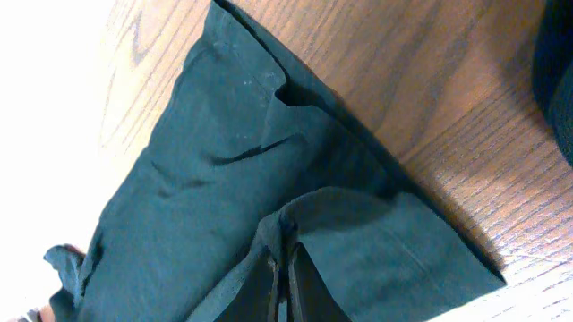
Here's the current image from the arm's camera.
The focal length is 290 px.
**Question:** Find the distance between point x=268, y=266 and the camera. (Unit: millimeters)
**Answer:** Approximately 76 millimeters.

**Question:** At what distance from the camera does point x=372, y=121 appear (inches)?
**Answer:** Estimated at 6.4 inches.

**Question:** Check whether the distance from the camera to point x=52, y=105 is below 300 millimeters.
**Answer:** No

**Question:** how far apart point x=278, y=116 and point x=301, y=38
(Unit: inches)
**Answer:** It comes to 2.1 inches.

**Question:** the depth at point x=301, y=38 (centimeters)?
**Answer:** Point x=301, y=38 sits about 18.8 centimeters away.

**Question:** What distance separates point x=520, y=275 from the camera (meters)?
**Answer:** Maybe 0.125 meters.

